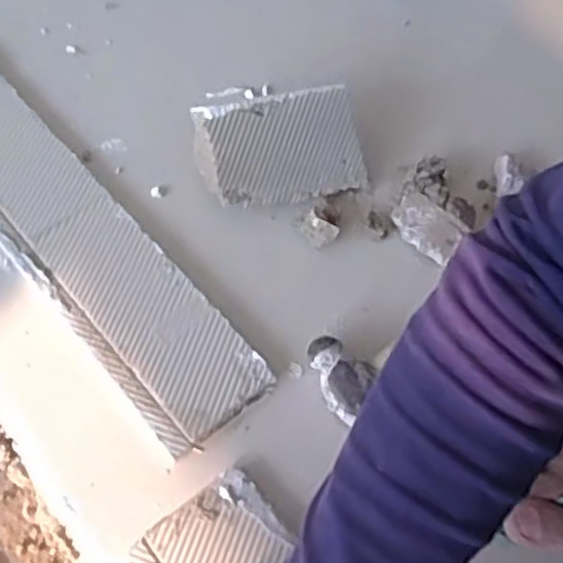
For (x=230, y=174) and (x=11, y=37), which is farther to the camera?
(x=11, y=37)

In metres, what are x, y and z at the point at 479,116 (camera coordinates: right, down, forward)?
(0.184, -0.155, 0.720)

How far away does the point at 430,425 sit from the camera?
0.317 metres

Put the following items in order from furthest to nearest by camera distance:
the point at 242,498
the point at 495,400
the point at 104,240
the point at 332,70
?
the point at 332,70 > the point at 104,240 > the point at 242,498 > the point at 495,400

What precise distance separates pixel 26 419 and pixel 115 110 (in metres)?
0.285

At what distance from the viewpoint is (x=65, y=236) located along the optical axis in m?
0.573

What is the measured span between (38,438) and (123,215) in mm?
184

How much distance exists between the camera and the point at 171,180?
2.040 feet

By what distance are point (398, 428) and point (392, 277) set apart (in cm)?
30.1

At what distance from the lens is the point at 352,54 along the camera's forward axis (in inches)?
28.60

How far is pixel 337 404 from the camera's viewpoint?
1.732 feet

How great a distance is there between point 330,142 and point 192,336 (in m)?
0.195

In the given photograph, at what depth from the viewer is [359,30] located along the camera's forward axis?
28.89 inches

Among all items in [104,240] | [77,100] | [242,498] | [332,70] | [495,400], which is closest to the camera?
[495,400]

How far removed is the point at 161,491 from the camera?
0.507 meters

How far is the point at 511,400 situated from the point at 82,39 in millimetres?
533

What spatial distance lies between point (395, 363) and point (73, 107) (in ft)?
1.411

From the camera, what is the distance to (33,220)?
576 mm

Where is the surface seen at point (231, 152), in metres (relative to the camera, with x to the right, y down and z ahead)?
(-0.039, -0.101, 0.583)

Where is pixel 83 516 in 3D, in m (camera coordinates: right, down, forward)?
(-0.132, 0.156, 0.498)

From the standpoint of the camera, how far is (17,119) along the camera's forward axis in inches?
24.45

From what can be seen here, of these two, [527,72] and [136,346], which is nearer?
[136,346]

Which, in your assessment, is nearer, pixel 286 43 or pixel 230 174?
pixel 230 174
